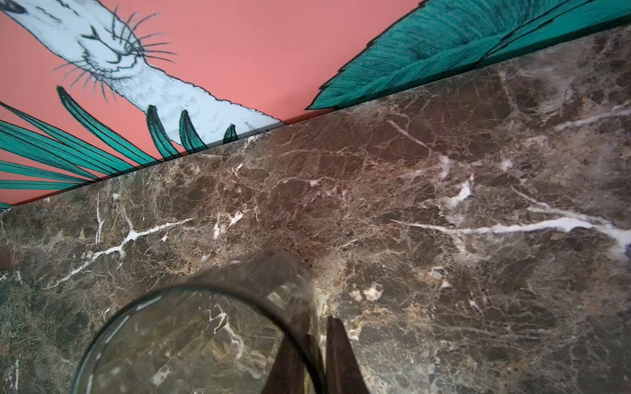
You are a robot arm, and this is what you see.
Query: Which is nearest the camera out of the surface at (224, 160) and the surface at (487, 13)?
Result: surface at (487, 13)
Query: The surface at (477, 258) is how far from the camera, in centimeters?
Result: 17.4
Query: Does the surface at (398, 137) appear closer to the camera than the surface at (304, 334) in this picture? Yes or no?
Result: no
Query: How far does the surface at (444, 120) lie from the point of view of this shot, in centimeters?
Result: 19.6
Query: So how far is the surface at (487, 13) from the surface at (224, 160), in centimeters?
Result: 27.0
Query: Depth reading at the surface at (540, 343), in centimeters?
Result: 15.5
